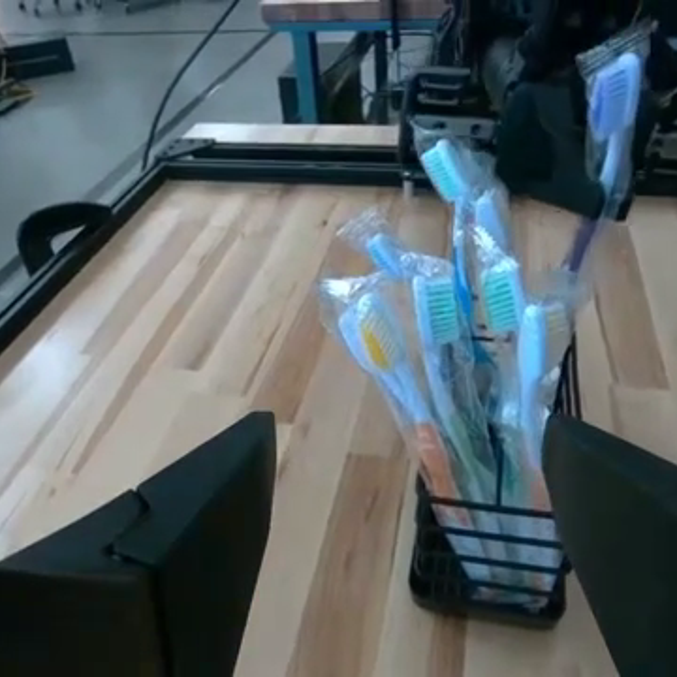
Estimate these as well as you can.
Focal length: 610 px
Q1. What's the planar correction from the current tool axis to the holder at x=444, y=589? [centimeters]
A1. 3.7 right and 17.4 down

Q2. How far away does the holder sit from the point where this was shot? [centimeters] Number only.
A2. 31.8

